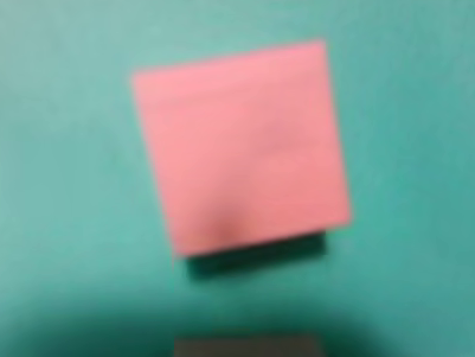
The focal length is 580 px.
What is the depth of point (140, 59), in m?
0.11
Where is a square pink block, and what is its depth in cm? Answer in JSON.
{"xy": [241, 128], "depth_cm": 9.2}
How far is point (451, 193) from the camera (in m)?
0.13
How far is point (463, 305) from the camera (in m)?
0.13
